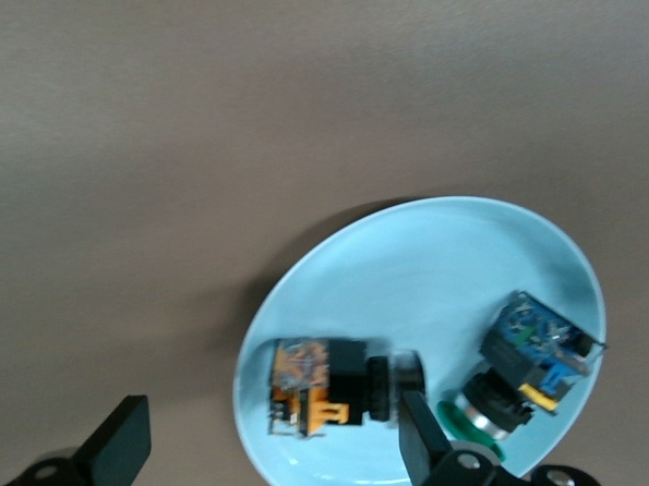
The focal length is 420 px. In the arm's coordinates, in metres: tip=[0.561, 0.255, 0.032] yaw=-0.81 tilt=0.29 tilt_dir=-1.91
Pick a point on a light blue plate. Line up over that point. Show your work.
Light blue plate: pixel (417, 276)
Spot straight below the gripper: (272, 368)
Gap right in the image ~ 0.074 m
Gap up in the image ~ 0.027 m
Image right, in the arm's axes = (cos(yaw), sin(yaw)) = (cos(-0.81), sin(-0.81)) = (0.689, -0.724)
Image up, in the arm's axes = (-sin(yaw), cos(yaw)) = (0.724, 0.689)
Move = gap right * image right + gap up * image up = 0.074 * (0.689, -0.724) + 0.027 * (0.724, 0.689) = (0.071, -0.035) m
Goal = tip + move = (0.561, 0.255) + (0.071, -0.035) = (0.632, 0.220) m
Length of the move = sqrt(0.071**2 + (-0.035)**2) = 0.079 m
Lined up before moving (within 0.02 m)? 0.079 >= 0.02, so no
